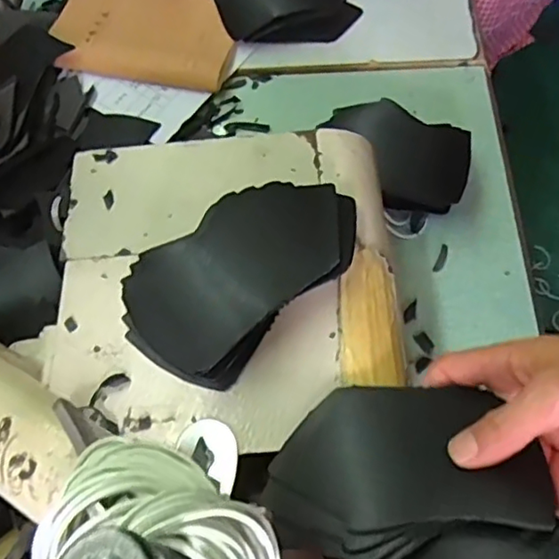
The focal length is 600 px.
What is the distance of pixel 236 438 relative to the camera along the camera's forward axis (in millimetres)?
354

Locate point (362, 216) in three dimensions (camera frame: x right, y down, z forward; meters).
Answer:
(0.057, -0.043, 0.402)

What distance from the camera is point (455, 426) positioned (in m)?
0.32

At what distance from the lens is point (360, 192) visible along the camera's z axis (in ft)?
1.34

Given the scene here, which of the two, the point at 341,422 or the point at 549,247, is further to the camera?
the point at 549,247

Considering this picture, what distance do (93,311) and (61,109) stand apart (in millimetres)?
348

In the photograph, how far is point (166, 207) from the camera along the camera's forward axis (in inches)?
16.58

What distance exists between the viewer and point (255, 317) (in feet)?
1.14

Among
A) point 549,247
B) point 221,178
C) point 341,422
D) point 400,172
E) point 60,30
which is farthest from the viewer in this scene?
point 549,247

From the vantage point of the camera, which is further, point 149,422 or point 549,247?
point 549,247

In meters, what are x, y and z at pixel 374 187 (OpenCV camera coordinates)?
(0.068, -0.066, 0.422)

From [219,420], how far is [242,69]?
1.417 feet

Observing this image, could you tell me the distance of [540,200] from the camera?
1.51 m

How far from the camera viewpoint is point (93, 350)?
1.262 feet

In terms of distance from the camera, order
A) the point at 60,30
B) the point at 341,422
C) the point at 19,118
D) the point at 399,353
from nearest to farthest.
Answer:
the point at 341,422 → the point at 399,353 → the point at 19,118 → the point at 60,30

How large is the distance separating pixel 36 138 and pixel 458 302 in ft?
1.50

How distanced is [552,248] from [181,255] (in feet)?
4.25

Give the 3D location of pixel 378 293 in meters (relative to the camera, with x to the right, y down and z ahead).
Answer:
(0.064, 0.009, 0.384)

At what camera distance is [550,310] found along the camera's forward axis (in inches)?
53.21

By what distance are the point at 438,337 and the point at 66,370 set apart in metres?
0.30

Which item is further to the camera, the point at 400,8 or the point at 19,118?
the point at 400,8

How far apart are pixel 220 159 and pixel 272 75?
0.880 ft

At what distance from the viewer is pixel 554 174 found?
153.7cm
